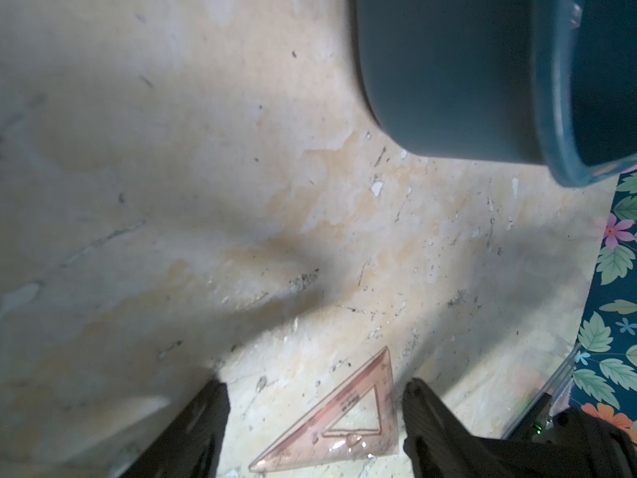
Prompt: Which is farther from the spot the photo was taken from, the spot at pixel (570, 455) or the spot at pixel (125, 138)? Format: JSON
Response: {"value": "spot at pixel (570, 455)"}

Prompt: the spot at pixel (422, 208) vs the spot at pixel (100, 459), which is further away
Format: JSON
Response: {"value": "spot at pixel (422, 208)"}

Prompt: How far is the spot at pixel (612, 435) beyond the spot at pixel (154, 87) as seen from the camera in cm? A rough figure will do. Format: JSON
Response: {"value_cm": 7}

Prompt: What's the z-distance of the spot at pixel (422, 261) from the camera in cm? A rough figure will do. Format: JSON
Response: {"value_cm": 16}

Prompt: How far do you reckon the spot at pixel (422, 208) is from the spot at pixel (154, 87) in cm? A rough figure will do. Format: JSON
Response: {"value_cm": 13}

